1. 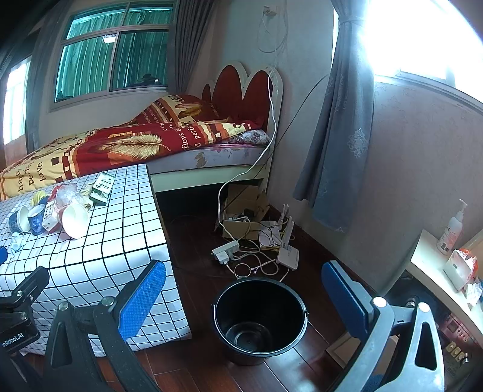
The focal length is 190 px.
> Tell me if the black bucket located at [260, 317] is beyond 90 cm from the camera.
no
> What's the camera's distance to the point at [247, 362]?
41.3 cm or so.
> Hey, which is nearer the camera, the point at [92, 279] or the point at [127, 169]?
The point at [92, 279] is in front.
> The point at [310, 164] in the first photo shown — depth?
It's 70.8 cm away.
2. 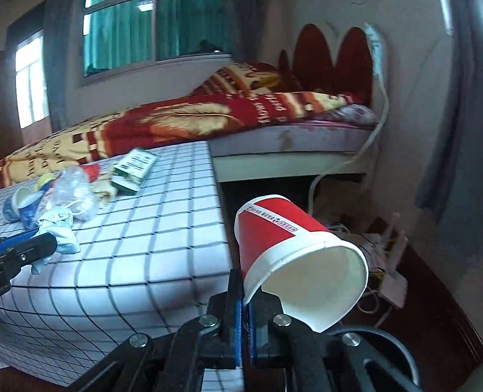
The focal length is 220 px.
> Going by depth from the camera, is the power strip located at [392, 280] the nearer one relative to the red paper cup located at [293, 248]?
no
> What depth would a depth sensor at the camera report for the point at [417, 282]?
Roughly 61.8 cm.
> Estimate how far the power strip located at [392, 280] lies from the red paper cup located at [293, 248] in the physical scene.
Around 76.4 cm, point to point.
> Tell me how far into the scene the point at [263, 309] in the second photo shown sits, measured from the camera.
I'd estimate 8.5 cm.
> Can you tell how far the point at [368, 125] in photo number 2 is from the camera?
Roughly 78.3 cm from the viewpoint.
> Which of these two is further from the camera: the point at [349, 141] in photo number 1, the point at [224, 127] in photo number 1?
Looks like the point at [224, 127] in photo number 1.
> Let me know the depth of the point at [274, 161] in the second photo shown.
Its depth is about 80.8 cm.
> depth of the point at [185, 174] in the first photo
Roughly 88.3 cm.
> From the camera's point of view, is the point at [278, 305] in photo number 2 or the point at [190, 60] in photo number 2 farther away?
The point at [190, 60] in photo number 2 is the more distant one.
